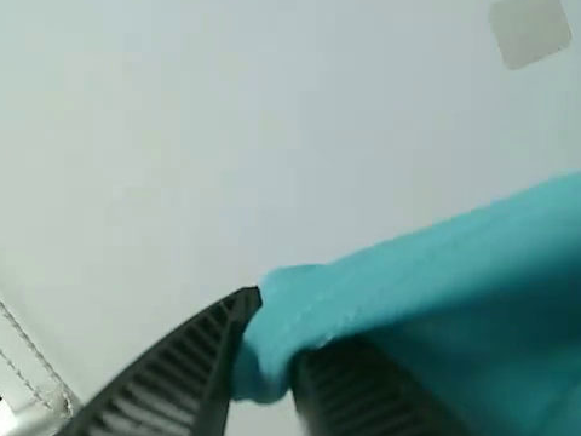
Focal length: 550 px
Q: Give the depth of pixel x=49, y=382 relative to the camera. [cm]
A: Around 53.1 centimetres.
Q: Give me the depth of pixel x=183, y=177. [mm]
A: Around 483 millimetres.
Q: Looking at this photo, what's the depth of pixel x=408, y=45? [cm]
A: Around 48.7 centimetres.
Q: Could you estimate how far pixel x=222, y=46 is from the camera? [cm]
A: Around 46.1 centimetres.
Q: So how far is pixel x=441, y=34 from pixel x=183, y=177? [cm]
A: Around 26.3 centimetres.
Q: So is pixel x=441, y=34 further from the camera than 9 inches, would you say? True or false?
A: True.
